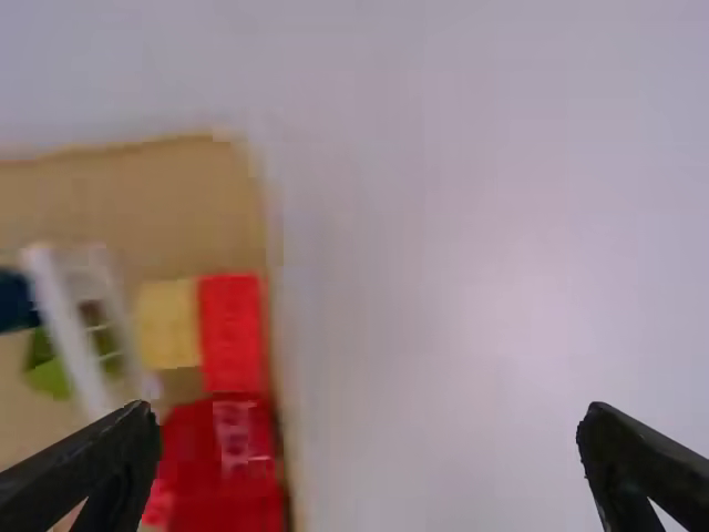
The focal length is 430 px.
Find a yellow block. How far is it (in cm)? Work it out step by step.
Pixel: (168, 324)
Edge pixels: (163, 281), (168, 369)
Size in the image = √((168 - 163)² + (369 - 281)²) = 88 px
Physical size ≈ 4.8 cm
Distance from the camera = focal length × physical size / size in the image = 430 × 4.8 / 88 = 23.5 cm
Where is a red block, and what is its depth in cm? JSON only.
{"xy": [232, 333], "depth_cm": 23.3}
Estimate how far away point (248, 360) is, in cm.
23.0
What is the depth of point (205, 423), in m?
0.226
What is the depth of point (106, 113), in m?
0.245
